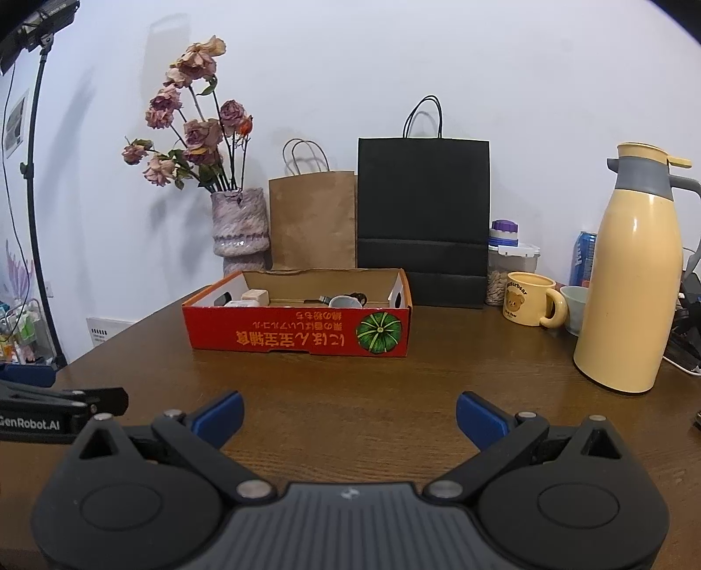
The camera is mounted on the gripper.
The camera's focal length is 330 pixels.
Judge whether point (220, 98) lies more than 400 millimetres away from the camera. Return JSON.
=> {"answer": true}
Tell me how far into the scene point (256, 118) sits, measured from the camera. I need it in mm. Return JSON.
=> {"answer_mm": 671}
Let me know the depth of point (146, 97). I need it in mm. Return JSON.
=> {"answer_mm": 689}
